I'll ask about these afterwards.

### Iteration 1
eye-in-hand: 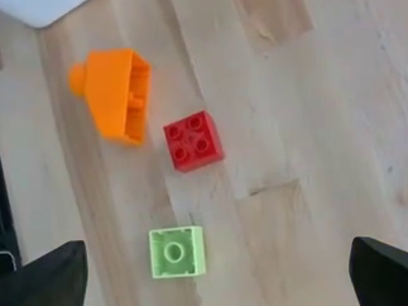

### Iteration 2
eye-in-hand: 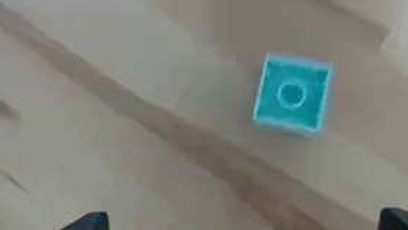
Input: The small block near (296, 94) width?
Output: 32mm
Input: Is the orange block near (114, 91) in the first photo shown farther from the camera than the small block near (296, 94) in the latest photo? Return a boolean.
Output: true
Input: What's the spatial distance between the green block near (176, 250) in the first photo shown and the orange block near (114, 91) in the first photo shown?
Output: 118mm
